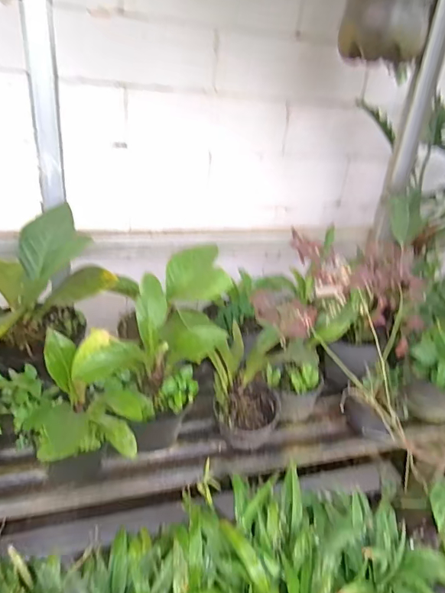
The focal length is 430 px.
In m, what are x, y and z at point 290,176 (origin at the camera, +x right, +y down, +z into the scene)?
(0.284, -0.504, 1.812)

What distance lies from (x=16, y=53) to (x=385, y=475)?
5.648ft

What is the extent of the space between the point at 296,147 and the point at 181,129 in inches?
19.14

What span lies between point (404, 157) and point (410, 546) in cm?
113.6

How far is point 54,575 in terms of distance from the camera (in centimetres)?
83.2

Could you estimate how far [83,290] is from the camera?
1063 millimetres

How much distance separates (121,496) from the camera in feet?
3.179

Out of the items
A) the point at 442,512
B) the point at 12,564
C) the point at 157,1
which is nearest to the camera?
the point at 12,564

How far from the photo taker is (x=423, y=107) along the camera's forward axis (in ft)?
4.532

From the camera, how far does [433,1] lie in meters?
1.206

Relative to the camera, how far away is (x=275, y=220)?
1845 mm

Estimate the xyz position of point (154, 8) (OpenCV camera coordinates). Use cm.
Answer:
(-22.1, -93.4, 140.0)

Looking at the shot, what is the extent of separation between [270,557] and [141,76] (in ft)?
4.793

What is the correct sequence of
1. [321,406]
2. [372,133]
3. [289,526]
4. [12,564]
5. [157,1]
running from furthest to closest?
[372,133], [157,1], [321,406], [289,526], [12,564]

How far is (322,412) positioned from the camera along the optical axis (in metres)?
1.222

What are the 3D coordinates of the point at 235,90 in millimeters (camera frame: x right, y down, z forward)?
(50, -768, 1606)

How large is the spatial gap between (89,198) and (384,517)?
1387 mm

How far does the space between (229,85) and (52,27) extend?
607 millimetres

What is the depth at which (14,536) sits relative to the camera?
902mm

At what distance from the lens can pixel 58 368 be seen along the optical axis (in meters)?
0.891

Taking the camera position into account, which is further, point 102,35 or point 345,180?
point 345,180

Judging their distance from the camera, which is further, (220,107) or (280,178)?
(280,178)

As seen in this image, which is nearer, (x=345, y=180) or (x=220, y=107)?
(x=220, y=107)
